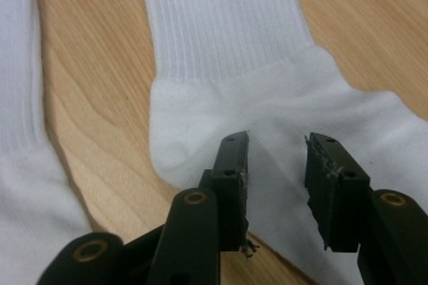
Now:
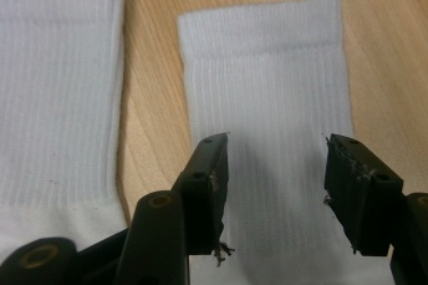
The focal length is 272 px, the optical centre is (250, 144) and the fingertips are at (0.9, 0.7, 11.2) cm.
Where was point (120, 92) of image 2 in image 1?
[38, 41]
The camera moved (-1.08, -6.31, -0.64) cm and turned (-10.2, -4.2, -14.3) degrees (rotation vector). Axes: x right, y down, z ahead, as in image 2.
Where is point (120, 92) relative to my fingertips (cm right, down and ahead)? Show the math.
Match in image 1: (38, 41)
Lens distortion: small
Without the rotation = (38, 41) rotated by (10.2, 4.2, 14.3) degrees = (87, -63)
Shift in y = -63 - 92 = -155 px
Pixels from centre = -63 - 144 = -207 px
Depth = (focal length * move down - pixels from centre * move ahead) / shift = (272 * (-6.31) - (-207) * (-0.64)) / (-155) = (-1716.32 - 132.48) / (-155) = -1848.8 / (-155) = 11.9 cm
Right of the camera = (x - centre x) * depth / focal length = (120 - 250) * 11.9 / 272 = -5.7 cm
Down from the camera = (y - centre y) * depth / focal length = (92 - 144) * 11.9 / 272 = -2.3 cm
From the fingertips = (right, down, depth) - fingertips = (-5.7, -2.3, 11.9) - (0.9, 0.7, 11.2) = (-6.6, -3.0, 0.7) cm
Between the fingers? no
